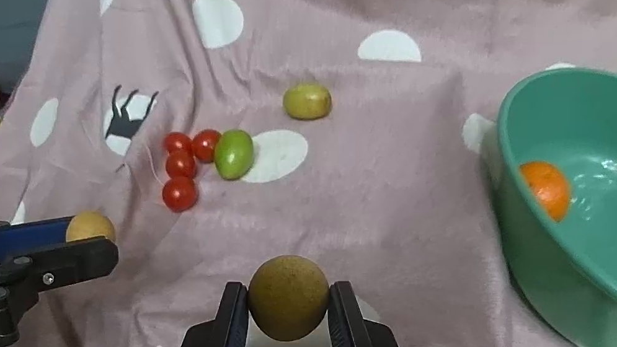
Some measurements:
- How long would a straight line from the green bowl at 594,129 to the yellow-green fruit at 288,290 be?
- 10.7 in
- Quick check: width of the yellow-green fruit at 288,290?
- 0.9 in
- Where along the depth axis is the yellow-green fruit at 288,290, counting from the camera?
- 4.3 in
